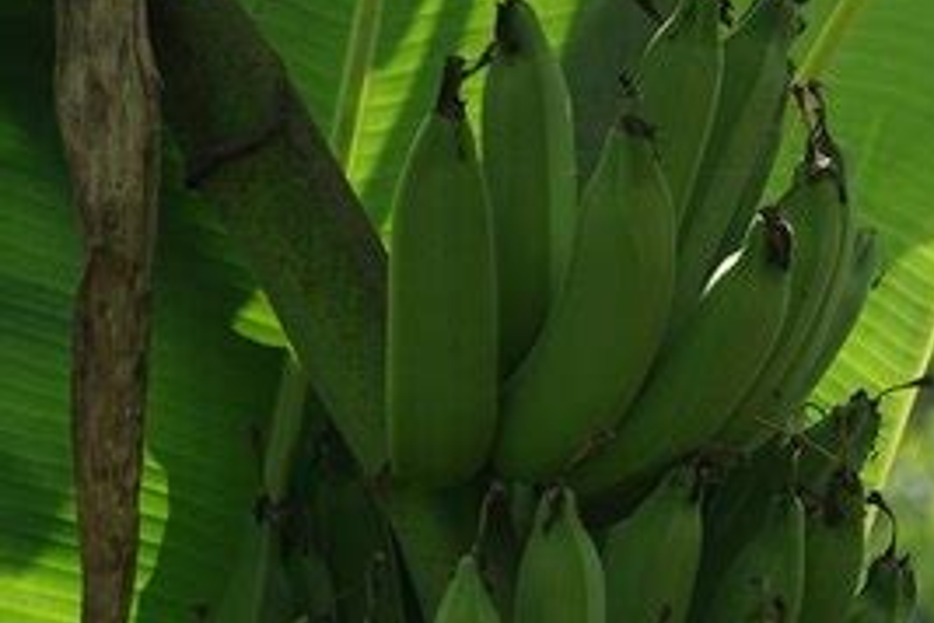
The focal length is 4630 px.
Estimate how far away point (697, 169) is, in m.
1.768
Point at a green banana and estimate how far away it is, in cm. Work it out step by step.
Pixel: (442, 302)
Opposite edges: (439, 484), (453, 57)
Apparent size = √((453 - 439)² + (484 - 57)²) = 427 px
Actual size ≈ 15.5 cm
Depth = focal length × actual size / apparent size = 4630 × 15.5 / 427 = 168.1 cm
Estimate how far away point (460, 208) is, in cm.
167.6
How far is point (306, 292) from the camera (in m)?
1.752
